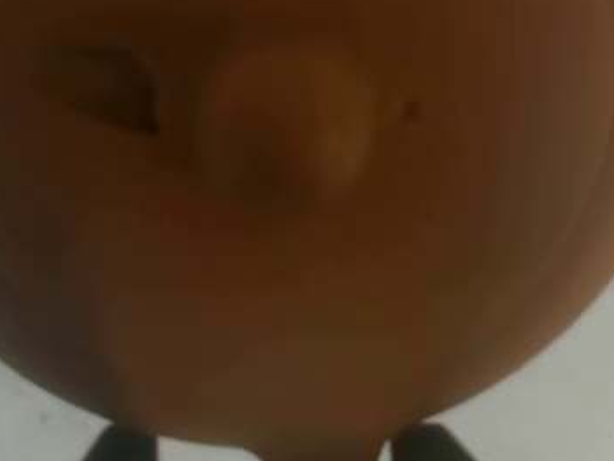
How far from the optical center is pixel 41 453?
0.186 metres

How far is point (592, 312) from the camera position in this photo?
18.5 centimetres

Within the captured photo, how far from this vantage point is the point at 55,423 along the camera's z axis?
0.184 metres

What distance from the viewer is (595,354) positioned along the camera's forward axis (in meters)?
0.188
